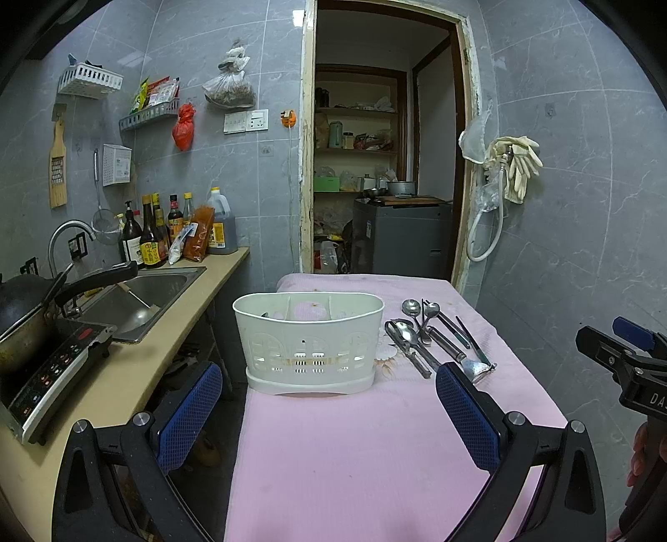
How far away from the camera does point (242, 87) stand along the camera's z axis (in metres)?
0.642

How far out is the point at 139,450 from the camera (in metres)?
0.048

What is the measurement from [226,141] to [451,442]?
1064mm

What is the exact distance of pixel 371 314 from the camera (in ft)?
0.965

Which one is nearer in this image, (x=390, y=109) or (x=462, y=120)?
(x=462, y=120)

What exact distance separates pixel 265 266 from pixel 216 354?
437mm

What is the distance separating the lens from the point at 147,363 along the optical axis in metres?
0.348

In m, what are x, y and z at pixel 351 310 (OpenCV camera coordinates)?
(0.029, 0.026, 0.344)

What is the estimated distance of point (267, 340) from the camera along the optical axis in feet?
0.967

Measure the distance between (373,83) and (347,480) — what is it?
256.2cm

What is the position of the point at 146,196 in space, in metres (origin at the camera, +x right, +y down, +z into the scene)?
(-0.632, -0.328, 0.679)

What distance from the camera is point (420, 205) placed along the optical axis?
1.311 meters

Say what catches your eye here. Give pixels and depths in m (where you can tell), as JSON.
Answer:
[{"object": "wok", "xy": [25, 317]}, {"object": "induction hob", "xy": [54, 371]}, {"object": "white plastic utensil holder", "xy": [309, 342], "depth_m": 0.293}, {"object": "open doorway", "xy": [384, 167], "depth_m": 2.066}, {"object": "pink tablecloth", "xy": [334, 450], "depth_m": 0.256}, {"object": "tiled wall", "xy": [584, 250]}]

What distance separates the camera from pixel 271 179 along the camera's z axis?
875 mm

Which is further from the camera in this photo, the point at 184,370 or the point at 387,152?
the point at 387,152

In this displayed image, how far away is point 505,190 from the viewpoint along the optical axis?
751 mm

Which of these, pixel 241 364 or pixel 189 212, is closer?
pixel 189 212

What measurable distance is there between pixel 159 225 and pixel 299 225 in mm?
550
